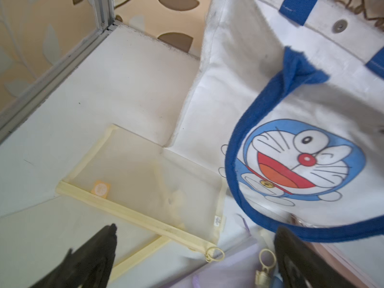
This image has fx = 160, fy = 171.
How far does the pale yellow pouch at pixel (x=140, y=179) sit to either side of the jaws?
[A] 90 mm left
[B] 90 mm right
[A] 90 mm left
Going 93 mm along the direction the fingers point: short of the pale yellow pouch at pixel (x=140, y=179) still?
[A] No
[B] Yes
[B] Yes
